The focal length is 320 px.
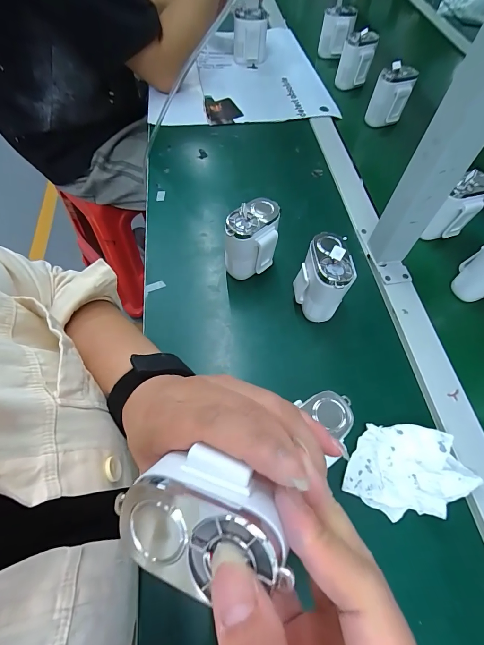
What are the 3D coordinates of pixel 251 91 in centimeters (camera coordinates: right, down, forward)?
(2.1, -50.8, 70.4)

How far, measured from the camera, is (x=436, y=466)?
299 mm

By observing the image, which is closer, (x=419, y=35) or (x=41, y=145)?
(x=41, y=145)

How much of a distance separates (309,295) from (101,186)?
65.4cm

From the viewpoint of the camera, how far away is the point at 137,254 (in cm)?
104.3

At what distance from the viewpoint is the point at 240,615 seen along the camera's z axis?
0.338ft

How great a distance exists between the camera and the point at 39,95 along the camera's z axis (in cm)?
62.9

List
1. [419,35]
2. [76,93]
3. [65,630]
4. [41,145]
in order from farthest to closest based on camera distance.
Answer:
[419,35] → [41,145] → [76,93] → [65,630]

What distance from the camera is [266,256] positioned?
0.385m

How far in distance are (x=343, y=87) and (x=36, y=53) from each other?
1.913 ft

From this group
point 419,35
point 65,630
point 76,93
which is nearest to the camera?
point 65,630

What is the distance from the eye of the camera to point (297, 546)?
114 millimetres

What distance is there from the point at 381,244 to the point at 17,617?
44.5cm

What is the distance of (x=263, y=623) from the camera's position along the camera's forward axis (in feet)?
0.331

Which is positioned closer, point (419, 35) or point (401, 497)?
point (401, 497)

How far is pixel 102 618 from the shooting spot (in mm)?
164

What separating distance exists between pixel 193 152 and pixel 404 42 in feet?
3.785

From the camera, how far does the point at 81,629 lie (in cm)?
15.2

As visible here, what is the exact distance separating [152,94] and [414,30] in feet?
3.510

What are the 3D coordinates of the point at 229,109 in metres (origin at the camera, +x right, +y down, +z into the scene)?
(-0.025, -0.402, 0.605)

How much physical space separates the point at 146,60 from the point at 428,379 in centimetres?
67.7

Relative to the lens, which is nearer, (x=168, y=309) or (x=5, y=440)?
(x=5, y=440)

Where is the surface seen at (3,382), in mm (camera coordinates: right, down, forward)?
(-133, 33, 178)
